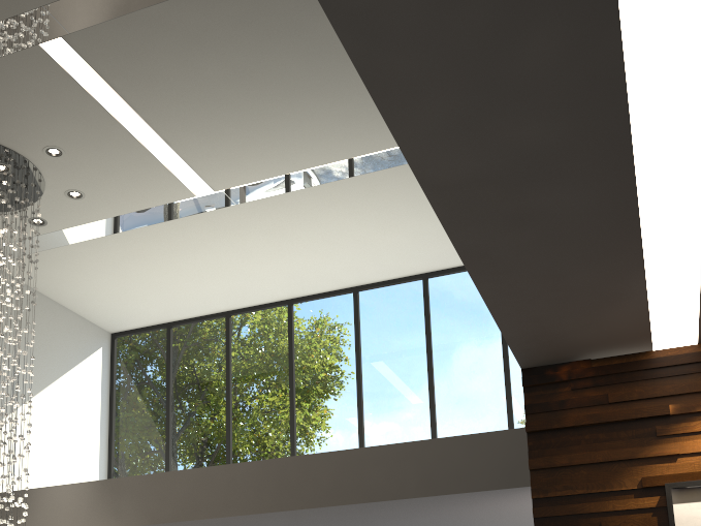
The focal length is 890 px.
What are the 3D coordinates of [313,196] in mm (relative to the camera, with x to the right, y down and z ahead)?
(-368, -618, 9144)

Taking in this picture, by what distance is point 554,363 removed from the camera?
4.37 meters

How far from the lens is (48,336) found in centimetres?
1076

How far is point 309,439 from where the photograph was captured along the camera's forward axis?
10.5 meters

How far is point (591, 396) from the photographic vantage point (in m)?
4.26

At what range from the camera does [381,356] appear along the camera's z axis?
34.7 feet

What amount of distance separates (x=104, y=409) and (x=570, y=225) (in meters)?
9.47

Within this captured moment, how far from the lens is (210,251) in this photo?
1008 cm

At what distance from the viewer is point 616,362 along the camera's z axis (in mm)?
4299

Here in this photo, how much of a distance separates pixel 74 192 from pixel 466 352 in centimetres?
450

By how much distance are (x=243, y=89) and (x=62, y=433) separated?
5.17 m

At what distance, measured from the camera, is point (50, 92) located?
24.8 ft

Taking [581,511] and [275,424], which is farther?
[275,424]

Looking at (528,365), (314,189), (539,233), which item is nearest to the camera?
(539,233)

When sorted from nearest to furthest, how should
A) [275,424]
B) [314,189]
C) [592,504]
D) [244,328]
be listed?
[592,504], [314,189], [275,424], [244,328]

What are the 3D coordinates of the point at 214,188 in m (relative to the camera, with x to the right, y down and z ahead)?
(-1.31, -0.68, 8.93)

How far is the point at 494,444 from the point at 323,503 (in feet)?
5.18

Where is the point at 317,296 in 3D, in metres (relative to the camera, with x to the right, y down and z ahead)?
(-0.41, 0.41, 11.17)

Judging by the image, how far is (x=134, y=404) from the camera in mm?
11520

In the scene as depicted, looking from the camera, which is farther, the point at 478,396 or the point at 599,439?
the point at 478,396

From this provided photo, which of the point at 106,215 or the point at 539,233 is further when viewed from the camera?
the point at 106,215

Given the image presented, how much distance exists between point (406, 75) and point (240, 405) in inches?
353

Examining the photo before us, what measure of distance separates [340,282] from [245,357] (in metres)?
1.54
